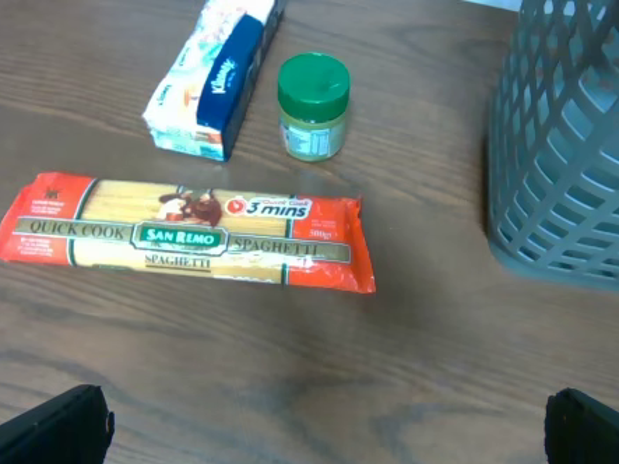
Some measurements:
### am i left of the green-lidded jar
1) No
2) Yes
1

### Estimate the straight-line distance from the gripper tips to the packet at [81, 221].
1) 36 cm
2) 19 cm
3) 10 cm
1

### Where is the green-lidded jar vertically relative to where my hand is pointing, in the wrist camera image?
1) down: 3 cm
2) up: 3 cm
2

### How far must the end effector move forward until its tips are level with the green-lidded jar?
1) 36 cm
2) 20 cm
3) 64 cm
1

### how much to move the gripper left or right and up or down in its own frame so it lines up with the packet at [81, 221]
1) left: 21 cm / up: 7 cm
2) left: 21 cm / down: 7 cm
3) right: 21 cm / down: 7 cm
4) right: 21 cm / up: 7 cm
2

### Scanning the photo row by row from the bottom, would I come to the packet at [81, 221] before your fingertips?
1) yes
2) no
2

